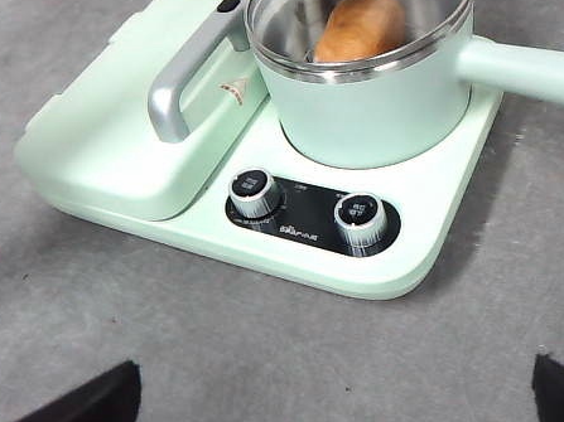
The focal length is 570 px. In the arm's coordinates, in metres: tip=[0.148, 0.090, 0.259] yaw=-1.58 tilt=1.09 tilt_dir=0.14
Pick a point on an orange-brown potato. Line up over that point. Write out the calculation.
Orange-brown potato: at (358, 28)
Spot straight below the gripper: below the picture
Gap right in the picture: about -0.009 m
Gap up in the picture: about 0.293 m
Picture right, in the arm's axes = (cos(yaw), sin(yaw)) = (cos(-1.58), sin(-1.58)) = (-0.009, -1.000)
Picture up, in the arm's axes = (-sin(yaw), cos(yaw)) = (1.000, -0.009)
Move = gap right * picture right + gap up * picture up = -0.009 * (-0.009, -1.000) + 0.293 * (1.000, -0.009) = (0.293, 0.006) m
Goal = tip + move = (0.148, 0.090) + (0.293, 0.006) = (0.441, 0.096) m
Length of the move = sqrt(0.293^2 + 0.006^2) = 0.293 m
Lined up already (within 0.02 m)? 0.293 >= 0.02, so no
